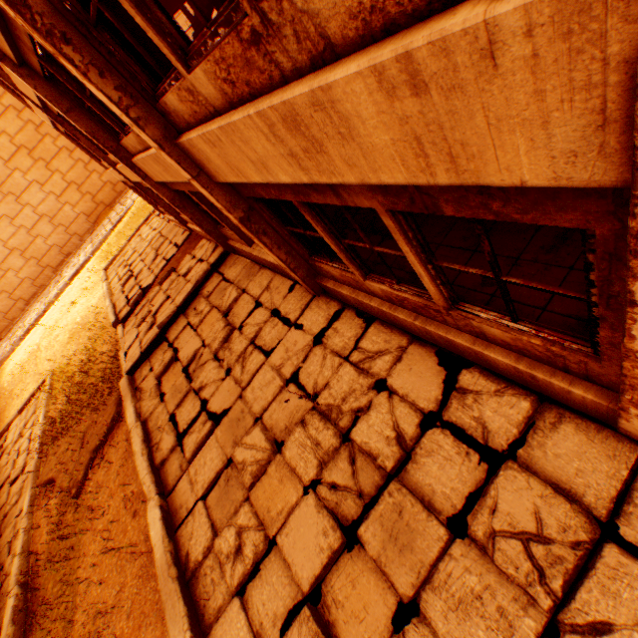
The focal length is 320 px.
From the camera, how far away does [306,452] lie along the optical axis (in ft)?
15.0

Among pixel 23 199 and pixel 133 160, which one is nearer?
pixel 133 160

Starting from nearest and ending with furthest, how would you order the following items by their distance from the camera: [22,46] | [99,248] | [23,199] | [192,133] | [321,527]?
[192,133], [321,527], [22,46], [99,248], [23,199]

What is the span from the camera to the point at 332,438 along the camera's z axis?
447 cm

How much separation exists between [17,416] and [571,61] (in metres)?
24.7

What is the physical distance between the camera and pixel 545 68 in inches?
38.0

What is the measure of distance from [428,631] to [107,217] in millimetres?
37475

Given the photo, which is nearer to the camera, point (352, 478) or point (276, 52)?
point (276, 52)

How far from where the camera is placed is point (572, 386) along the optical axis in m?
2.91

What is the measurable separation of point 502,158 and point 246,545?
5.18 m

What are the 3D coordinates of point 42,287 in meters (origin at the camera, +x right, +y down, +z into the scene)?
(-27.14, -3.08, 31.30)

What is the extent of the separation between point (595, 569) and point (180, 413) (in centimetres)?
710

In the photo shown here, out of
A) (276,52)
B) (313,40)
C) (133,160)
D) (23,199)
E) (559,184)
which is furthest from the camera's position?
(23,199)

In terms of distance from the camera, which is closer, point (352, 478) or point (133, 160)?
point (352, 478)

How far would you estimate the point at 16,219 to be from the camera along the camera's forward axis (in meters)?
28.7

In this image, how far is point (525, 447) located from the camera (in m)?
3.20

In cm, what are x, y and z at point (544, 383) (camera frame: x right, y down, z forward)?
(225, 64, 318)

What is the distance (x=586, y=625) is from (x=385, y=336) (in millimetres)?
3368

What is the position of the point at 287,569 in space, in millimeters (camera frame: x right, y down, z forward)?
(-392, 3130, 3982)

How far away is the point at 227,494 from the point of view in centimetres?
518

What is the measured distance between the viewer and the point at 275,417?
5406 mm

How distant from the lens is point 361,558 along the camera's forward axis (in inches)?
140

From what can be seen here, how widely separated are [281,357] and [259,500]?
94.1 inches
